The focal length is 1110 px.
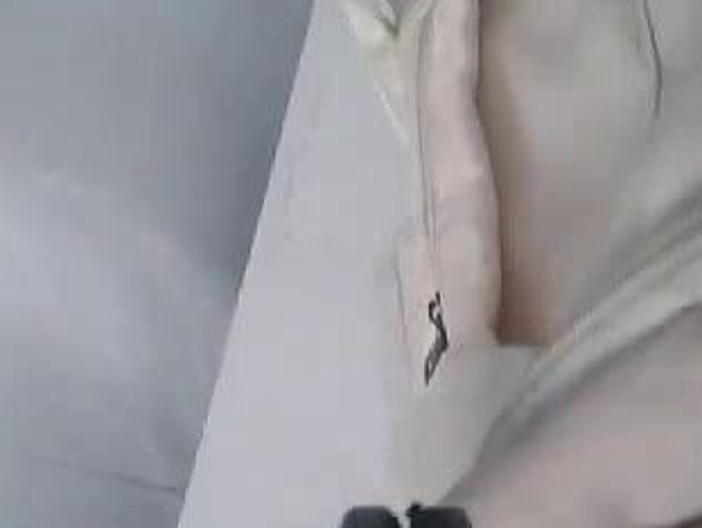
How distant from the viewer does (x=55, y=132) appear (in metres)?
0.624

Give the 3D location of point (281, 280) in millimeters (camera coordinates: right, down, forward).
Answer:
(-38, 9, 610)

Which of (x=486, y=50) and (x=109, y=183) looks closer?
(x=486, y=50)

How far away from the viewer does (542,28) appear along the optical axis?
375mm

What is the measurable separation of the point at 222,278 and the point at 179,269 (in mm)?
29

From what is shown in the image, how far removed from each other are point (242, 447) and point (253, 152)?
0.656 ft

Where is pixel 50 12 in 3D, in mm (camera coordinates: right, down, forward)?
(-164, -138, 623)

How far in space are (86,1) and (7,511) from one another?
28.5 centimetres

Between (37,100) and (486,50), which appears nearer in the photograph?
(486,50)

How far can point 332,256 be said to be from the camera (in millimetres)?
561

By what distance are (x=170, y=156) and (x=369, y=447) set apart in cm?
26.1

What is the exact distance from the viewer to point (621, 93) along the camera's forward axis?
1.095 ft

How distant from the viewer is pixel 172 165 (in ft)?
2.180

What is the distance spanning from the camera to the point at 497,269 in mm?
362

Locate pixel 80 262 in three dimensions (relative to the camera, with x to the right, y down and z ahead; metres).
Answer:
(-0.152, 0.000, 0.631)

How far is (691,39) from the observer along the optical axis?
0.308m

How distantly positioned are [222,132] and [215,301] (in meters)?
0.104

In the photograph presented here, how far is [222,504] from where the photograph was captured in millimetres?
586

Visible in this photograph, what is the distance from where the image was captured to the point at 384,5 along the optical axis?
0.450 metres

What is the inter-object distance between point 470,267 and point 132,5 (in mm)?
362

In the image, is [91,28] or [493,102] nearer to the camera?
[493,102]
